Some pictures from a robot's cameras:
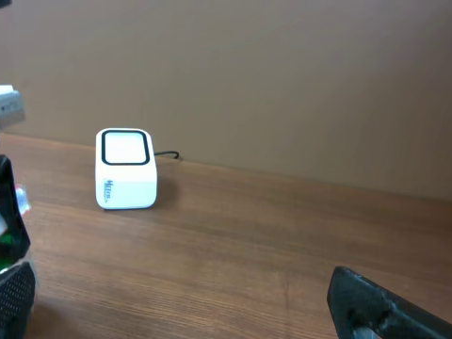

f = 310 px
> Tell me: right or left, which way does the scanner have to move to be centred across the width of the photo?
Right
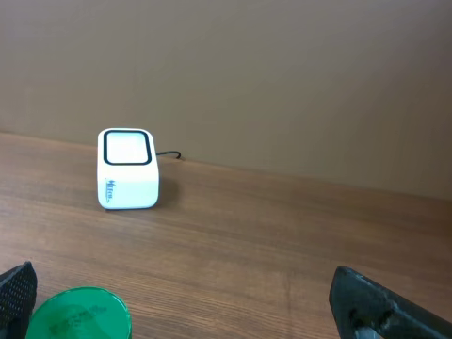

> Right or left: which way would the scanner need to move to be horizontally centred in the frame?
Right
